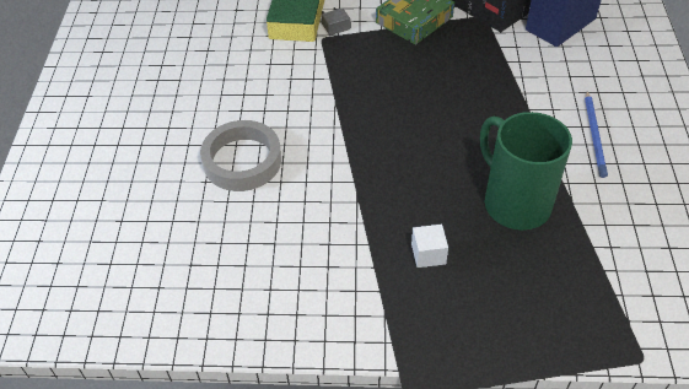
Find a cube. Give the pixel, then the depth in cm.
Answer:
(429, 246), 83.8 cm

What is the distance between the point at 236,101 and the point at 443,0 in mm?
338

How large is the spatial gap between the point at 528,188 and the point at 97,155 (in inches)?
21.23

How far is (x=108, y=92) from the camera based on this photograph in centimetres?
105.6

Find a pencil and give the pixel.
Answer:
(596,136)

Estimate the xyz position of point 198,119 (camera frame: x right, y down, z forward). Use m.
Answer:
(-0.196, -0.100, 1.018)

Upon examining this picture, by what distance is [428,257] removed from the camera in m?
0.845

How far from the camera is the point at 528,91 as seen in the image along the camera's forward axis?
3.406ft

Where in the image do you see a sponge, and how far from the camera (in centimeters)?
(296, 9), 110.4 centimeters

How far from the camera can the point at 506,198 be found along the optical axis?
86.0cm

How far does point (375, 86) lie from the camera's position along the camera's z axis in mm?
1050

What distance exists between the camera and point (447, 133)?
99.1 centimetres

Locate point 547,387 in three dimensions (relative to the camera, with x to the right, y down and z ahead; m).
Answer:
(0.204, 0.195, 0.785)

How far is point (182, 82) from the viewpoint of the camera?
1.065 metres

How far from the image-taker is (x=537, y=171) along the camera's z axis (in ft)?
2.665
